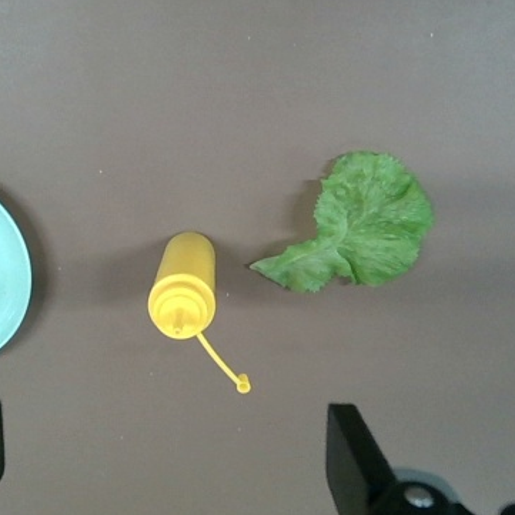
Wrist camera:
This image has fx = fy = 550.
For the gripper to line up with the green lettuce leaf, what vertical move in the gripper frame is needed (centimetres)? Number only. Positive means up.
+2.2
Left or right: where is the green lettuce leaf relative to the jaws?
right
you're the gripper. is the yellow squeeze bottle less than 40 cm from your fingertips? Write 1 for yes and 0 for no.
1
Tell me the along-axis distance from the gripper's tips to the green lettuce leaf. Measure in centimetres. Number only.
34.1
